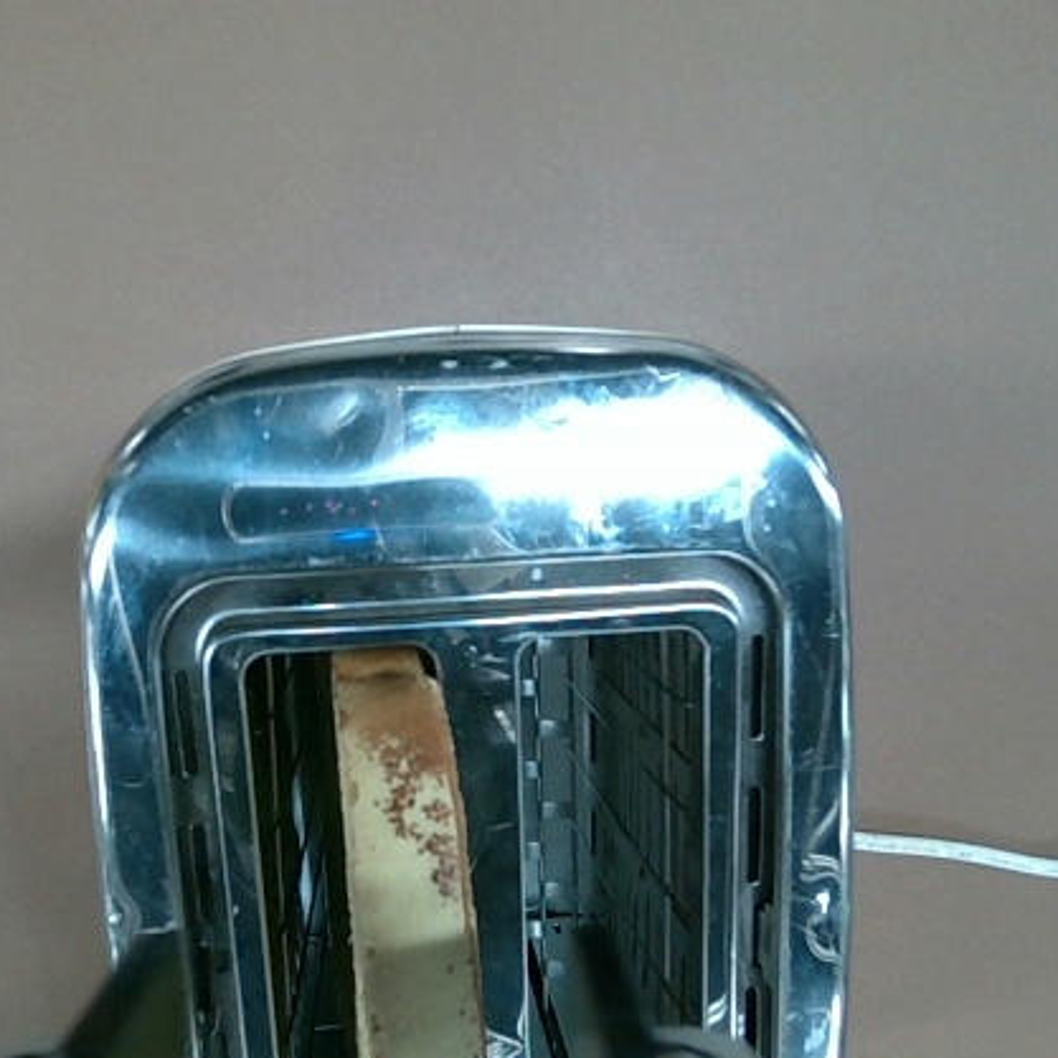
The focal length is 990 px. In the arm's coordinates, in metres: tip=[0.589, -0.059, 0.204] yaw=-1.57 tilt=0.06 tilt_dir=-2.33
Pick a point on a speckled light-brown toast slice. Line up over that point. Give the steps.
Speckled light-brown toast slice: pixel (407, 914)
Where the gripper would land: (377, 970)
Gap right in the image ~ 0.005 m
Gap up in the image ~ 0.010 m
Image right, in the arm's axes = (cos(yaw), sin(yaw)) = (cos(-1.57), sin(-1.57)) = (0.001, -1.000)
Image up, in the arm's axes = (-sin(yaw), cos(yaw)) = (1.000, 0.001)
Move = gap right * image right + gap up * image up = 0.005 * (0.001, -1.000) + 0.010 * (1.000, 0.001) = (0.010, -0.005) m
New position = tip + move = (0.589, -0.059) + (0.010, -0.005) = (0.599, -0.064) m
Length of the move = sqrt(0.010**2 + (-0.005)**2) = 0.011 m
Lined up before moving (within 0.02 m)? 0.011 < 0.02, so yes
